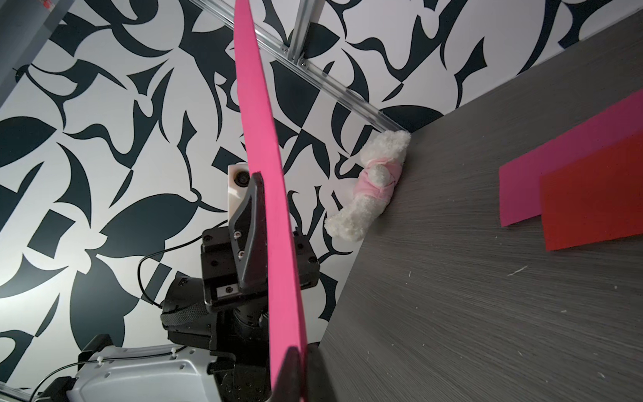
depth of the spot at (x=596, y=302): 23.9 centimetres
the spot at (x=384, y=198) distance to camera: 64.6 centimetres
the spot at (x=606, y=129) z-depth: 30.3 centimetres
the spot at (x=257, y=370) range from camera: 26.5 centimetres
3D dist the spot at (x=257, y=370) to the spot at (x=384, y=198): 47.3 centimetres
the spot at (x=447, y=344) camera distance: 34.7 centimetres
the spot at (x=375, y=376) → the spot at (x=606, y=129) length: 43.7 centimetres
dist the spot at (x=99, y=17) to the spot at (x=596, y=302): 102.6 centimetres
